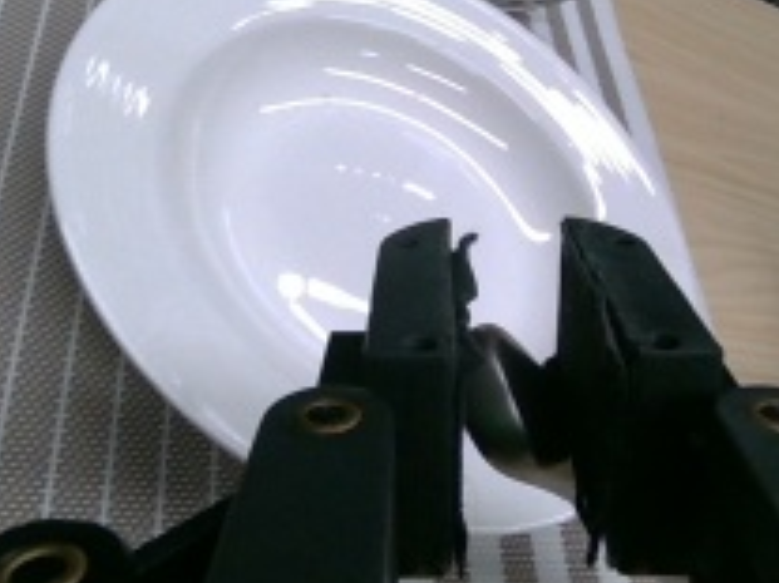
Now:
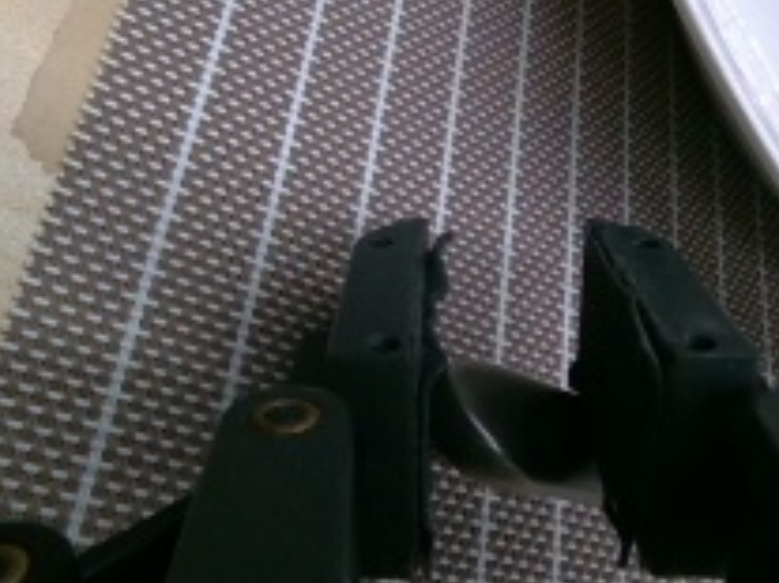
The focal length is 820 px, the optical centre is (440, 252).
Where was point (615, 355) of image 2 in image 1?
on the gripper
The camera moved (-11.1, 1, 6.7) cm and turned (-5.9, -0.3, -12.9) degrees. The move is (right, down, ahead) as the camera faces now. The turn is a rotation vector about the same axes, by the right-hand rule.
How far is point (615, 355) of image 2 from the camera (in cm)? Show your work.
In image 1: it moves with the camera, so can't triangulate
Estimated depth ≈ 8.6 cm
